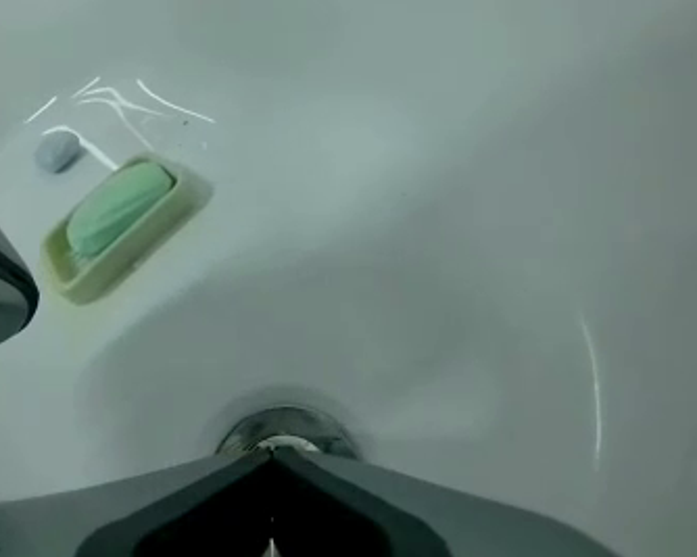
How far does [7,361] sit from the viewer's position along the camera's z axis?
0.153m

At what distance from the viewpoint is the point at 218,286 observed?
0.553ft

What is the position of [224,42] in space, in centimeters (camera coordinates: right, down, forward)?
(-9.0, -19.2, 20.7)

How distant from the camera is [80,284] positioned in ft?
0.525

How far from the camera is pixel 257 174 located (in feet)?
0.645

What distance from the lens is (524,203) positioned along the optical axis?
6.49 inches

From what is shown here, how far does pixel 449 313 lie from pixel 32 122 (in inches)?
24.28

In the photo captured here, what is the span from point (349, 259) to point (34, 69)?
60.0 centimetres

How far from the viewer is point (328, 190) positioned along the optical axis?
0.183 meters

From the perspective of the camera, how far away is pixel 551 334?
0.462 ft

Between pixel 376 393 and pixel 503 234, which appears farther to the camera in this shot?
pixel 503 234

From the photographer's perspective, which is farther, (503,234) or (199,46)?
(199,46)

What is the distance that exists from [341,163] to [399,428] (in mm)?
148

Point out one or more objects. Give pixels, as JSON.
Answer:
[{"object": "drain stopper", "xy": [280, 437]}]

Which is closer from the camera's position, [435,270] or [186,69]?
[435,270]

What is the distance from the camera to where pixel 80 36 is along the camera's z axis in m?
0.264

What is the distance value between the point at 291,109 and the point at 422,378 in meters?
0.193

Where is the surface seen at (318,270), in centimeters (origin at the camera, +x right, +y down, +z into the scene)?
(-1.6, -0.4, 16.5)
